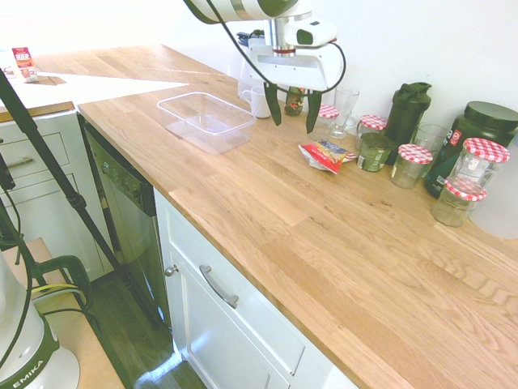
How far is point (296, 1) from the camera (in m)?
0.476
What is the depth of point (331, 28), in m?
0.534
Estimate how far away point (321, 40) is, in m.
0.519
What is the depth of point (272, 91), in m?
0.666
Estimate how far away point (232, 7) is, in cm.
47.6
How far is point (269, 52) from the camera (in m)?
0.612
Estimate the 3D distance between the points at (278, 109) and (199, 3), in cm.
26.2
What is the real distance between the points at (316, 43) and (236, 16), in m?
0.135
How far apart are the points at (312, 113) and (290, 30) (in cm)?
15.8
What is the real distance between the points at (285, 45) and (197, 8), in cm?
16.1
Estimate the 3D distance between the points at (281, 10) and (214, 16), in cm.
11.7
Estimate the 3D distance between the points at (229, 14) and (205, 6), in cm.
4.0
